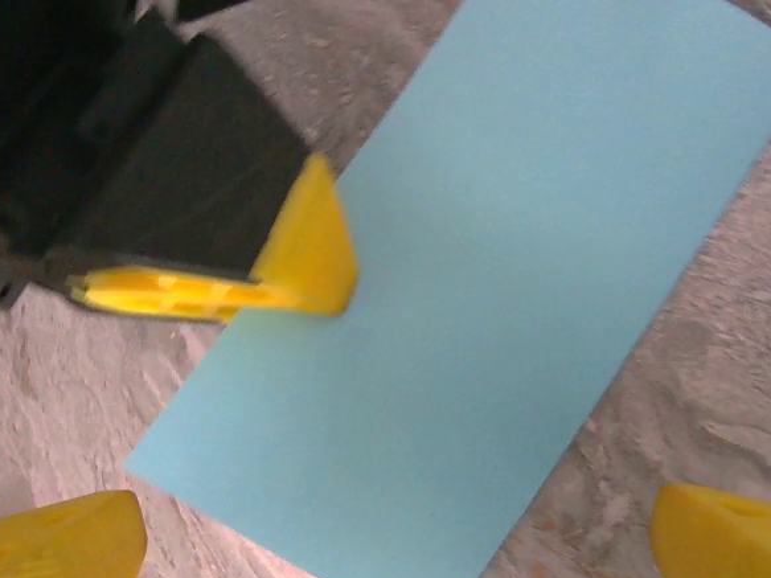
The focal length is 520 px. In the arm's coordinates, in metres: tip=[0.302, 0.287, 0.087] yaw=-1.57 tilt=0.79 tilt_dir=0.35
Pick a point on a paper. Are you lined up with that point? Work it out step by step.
Paper: at (497, 304)
Spot straight below the gripper: (467, 496)
Error right in the picture: about 0.014 m
Error up in the picture: about 0.055 m
Picture right, in the arm's axes = (cos(yaw), sin(yaw)) = (cos(-1.57), sin(-1.57)) = (0.001, -1.000)
Picture up, in the arm's axes = (-sin(yaw), cos(yaw)) = (1.000, 0.001)
Move = error right * picture right + error up * picture up = 0.014 * (0.001, -1.000) + 0.055 * (1.000, 0.001) = (0.055, -0.014) m
Goal = tip + move = (0.302, 0.287) + (0.055, -0.014) = (0.357, 0.273) m
Distance to move = sqrt(0.055^2 + (-0.014)^2) = 0.057 m
Lined up (within 0.02 m)? 0.057 >= 0.02, so no
